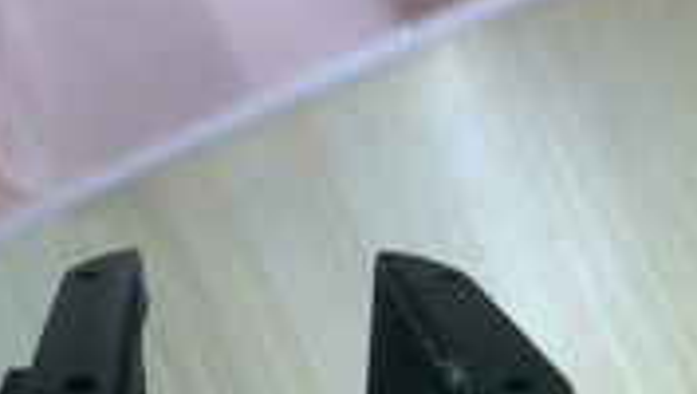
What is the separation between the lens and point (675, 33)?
0.254m

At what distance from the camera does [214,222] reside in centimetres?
24.4

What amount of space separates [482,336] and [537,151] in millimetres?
172

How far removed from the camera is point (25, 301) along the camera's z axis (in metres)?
0.240

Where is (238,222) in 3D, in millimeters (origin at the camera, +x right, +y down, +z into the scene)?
(-32, 7, 245)

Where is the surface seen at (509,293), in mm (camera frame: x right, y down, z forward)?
(44, 28, 254)

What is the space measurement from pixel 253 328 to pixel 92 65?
0.291 feet

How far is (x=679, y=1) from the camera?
9.99 inches

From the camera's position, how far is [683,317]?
25.9 cm

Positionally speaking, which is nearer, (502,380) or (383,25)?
(502,380)

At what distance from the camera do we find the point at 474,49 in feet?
0.818

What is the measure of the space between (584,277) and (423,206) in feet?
0.162

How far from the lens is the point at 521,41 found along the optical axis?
251mm

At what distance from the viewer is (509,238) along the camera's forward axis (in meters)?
0.253

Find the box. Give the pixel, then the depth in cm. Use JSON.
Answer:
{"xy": [179, 96], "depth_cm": 24.1}

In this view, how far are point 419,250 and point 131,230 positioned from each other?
8.2 cm
